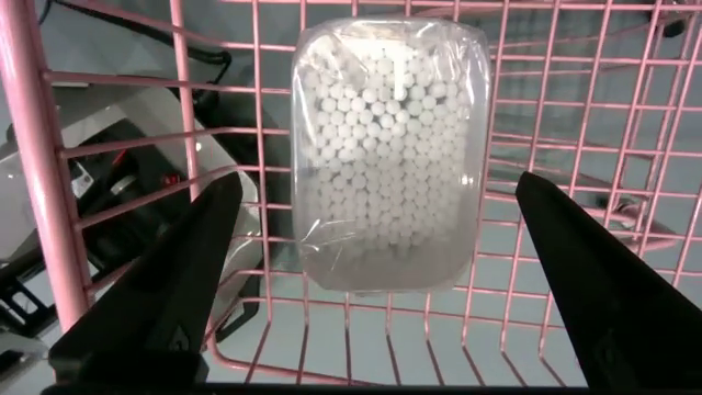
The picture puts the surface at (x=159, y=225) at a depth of 70.3 centimeters.
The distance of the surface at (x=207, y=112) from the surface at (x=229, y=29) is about 22.3 centimeters.
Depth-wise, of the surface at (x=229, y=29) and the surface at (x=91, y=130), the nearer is the surface at (x=91, y=130).
